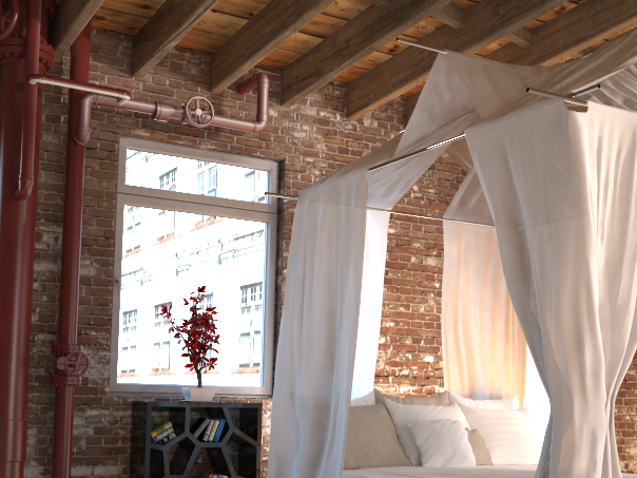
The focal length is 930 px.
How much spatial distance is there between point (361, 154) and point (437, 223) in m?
0.90

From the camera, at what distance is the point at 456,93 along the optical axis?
5046 millimetres

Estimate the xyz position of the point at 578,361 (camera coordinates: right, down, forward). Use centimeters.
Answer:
(103, 48, 363)

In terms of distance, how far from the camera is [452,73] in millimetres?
4938

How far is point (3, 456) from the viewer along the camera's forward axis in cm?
550

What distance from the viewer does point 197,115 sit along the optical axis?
633 centimetres

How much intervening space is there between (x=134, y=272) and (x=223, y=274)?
2.22 ft

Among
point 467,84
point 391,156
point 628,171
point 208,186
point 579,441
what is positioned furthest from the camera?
point 208,186

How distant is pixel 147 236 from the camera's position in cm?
659

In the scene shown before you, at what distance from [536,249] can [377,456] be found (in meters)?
1.95

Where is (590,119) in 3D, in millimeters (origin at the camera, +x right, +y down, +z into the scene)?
(1083, -472, 3777)

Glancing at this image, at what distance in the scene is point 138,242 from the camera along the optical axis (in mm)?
6555

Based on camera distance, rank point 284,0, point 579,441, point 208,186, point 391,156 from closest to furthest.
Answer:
point 579,441 < point 391,156 < point 284,0 < point 208,186

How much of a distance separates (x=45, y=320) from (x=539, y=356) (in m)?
3.50

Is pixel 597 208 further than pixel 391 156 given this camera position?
No

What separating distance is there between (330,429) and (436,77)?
193 centimetres

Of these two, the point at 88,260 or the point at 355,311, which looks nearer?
the point at 355,311

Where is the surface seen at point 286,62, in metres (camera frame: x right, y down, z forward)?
(-0.25, -1.30, 7.10)

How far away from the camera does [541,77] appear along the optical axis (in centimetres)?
468

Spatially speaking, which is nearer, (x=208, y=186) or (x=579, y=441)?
(x=579, y=441)

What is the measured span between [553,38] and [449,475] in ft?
10.3

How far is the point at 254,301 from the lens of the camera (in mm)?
6948

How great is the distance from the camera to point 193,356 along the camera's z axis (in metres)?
6.28
